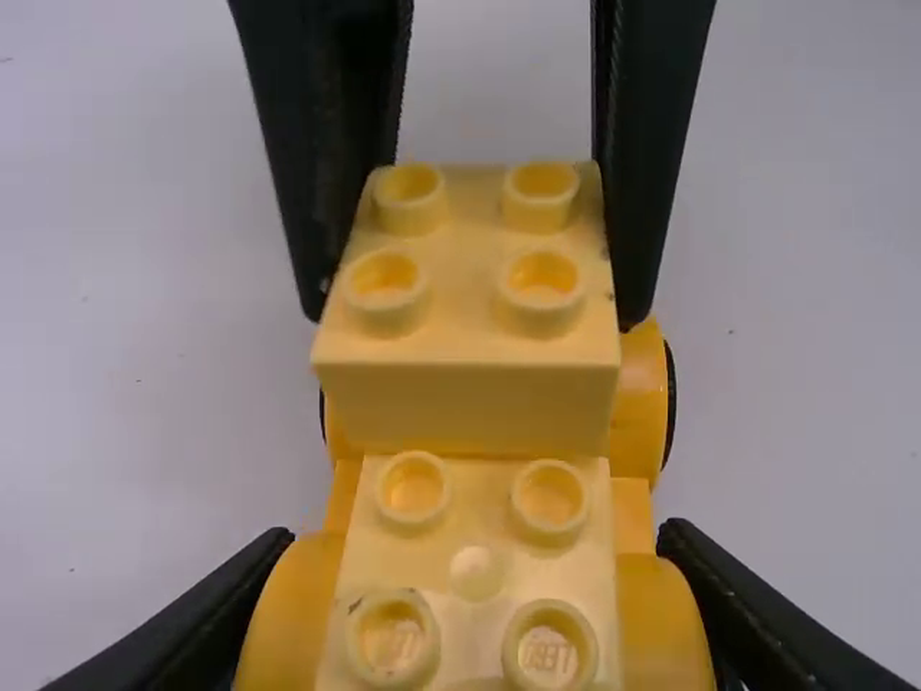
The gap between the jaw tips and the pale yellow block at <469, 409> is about 4 centimetres.
